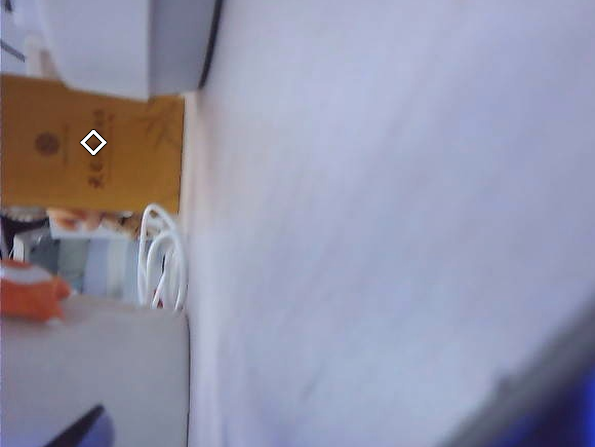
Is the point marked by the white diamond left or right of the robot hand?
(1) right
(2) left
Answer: 2
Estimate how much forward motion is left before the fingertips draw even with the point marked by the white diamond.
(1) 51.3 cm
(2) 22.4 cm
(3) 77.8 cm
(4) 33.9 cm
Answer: 2
